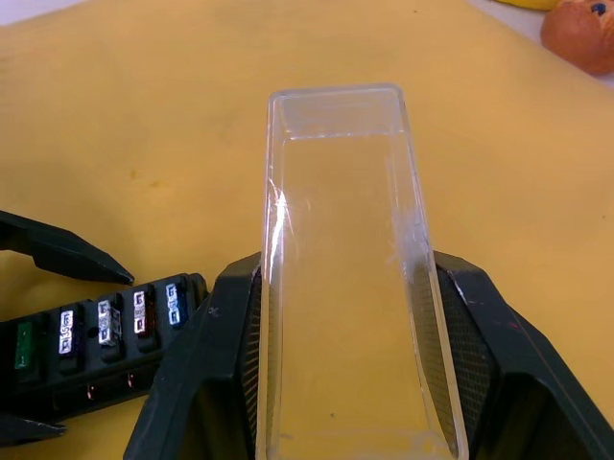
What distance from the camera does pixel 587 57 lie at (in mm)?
330

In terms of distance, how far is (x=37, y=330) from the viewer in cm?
15.4

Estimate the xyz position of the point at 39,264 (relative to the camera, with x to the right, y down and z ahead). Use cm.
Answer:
(-13.5, 1.8, 18.6)

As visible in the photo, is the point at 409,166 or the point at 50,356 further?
the point at 50,356

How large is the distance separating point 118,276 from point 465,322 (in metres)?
0.175

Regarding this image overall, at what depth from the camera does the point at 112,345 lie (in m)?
0.150

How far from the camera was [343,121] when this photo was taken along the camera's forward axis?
0.361 feet

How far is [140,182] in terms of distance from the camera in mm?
234

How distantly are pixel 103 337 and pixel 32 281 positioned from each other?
3.21 inches

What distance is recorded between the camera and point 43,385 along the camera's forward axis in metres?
0.144

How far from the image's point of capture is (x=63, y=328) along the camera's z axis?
6.02 inches

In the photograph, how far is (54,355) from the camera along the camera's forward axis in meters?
0.150

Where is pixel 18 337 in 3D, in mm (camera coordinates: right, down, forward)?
(-118, 44, 150)

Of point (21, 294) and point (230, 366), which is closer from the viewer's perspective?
point (230, 366)

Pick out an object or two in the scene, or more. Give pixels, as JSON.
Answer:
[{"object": "clear cover", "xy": [341, 268]}]

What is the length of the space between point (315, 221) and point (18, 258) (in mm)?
192

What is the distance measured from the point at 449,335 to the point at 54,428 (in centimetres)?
16.3

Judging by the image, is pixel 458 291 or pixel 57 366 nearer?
pixel 458 291
